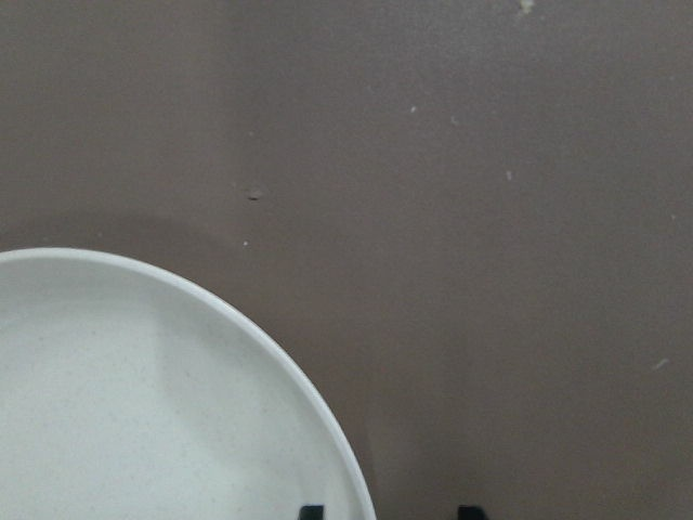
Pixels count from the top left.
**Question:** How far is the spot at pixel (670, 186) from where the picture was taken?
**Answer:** About 150 mm

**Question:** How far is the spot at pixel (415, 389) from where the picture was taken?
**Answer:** About 163 mm

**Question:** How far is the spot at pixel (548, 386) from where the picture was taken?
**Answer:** About 158 mm

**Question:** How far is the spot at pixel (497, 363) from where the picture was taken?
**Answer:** About 160 mm

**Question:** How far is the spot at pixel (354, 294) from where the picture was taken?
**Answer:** About 165 mm

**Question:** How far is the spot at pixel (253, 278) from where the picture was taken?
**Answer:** About 170 mm

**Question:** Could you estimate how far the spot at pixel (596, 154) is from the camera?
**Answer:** About 153 mm

